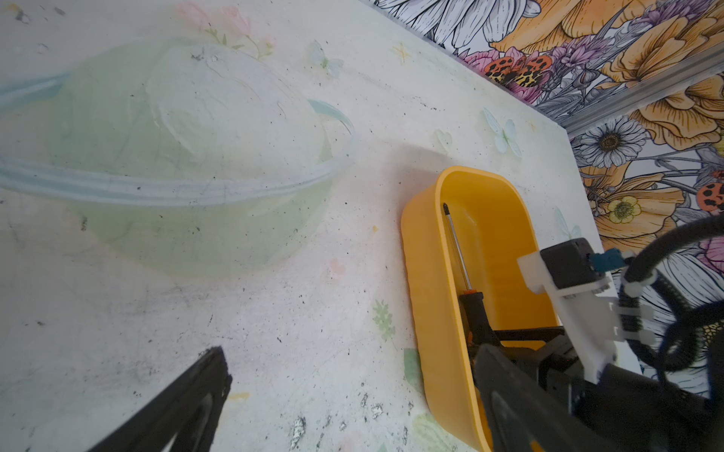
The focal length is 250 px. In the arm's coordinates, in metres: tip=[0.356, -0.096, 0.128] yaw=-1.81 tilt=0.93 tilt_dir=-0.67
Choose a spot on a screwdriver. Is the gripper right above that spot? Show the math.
Screwdriver: pixel (471, 298)
Spot straight below the gripper: (275, 342)
Offset right in the picture ≈ 0.198 m
Offset up in the picture ≈ 0.033 m
Picture right, in the arm's axes = (cos(yaw), sin(yaw)) = (cos(-1.81), sin(-1.81)) = (-0.237, -0.972)
Picture up, in the arm's axes = (-sin(yaw), cos(yaw)) = (0.972, -0.237)
Move = offset right * picture right + offset up * picture up = 0.198 * (-0.237, -0.972) + 0.033 * (0.972, -0.237) = (-0.015, -0.200) m
Goal = tip + move = (0.356, -0.096) + (-0.015, -0.200) = (0.341, -0.296) m
Length of the move = sqrt((-0.015)^2 + (-0.200)^2) = 0.201 m
Lined up (within 0.02 m)? 0.201 >= 0.02, so no
